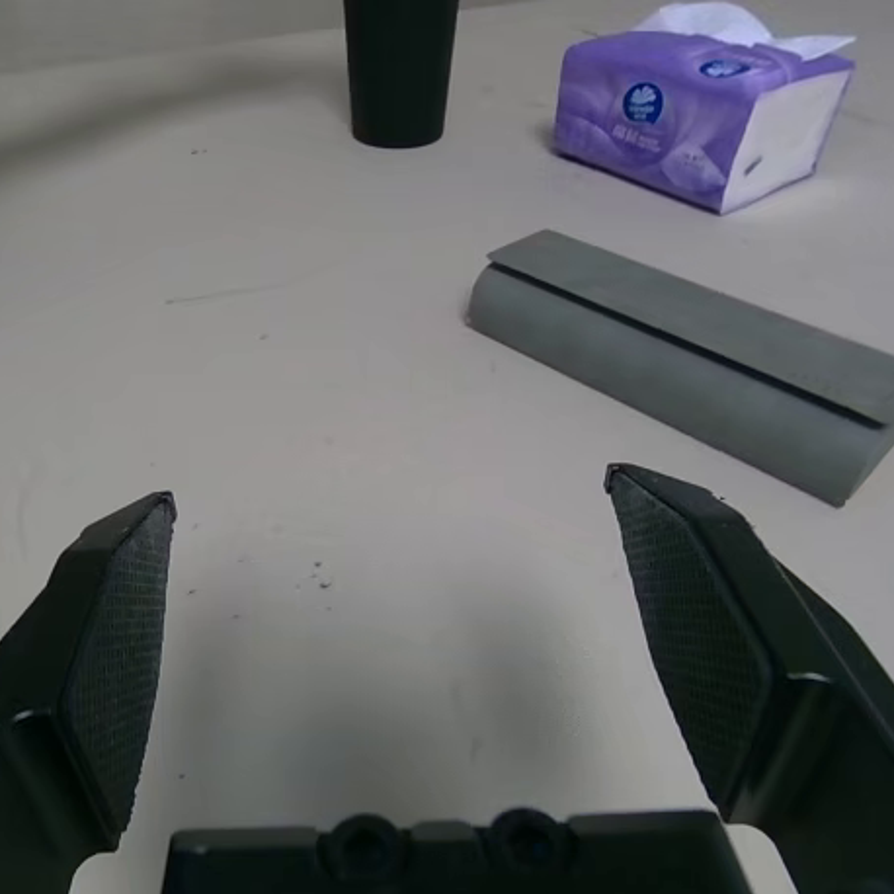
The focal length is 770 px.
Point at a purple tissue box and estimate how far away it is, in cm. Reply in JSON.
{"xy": [699, 118], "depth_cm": 39.4}
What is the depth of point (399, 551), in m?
0.237
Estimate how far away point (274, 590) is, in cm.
22.7
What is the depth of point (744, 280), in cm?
35.7
